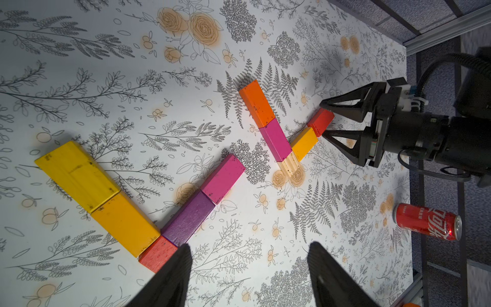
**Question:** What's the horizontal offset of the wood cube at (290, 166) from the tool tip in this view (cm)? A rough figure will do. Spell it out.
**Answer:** Seven centimetres to the right.

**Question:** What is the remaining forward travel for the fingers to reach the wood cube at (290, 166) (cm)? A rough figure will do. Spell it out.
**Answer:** Eighteen centimetres.

